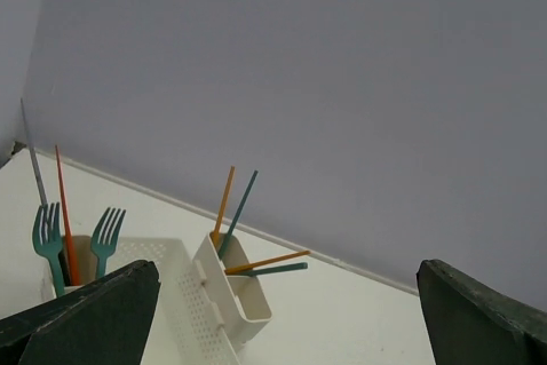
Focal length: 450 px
To be in line with the teal fork @ (45, 235), the fingertips should slide 198 millimetres left.
Looking down the gripper's axis, the fingertips are behind the teal fork @ (45, 235) by 130 millimetres.
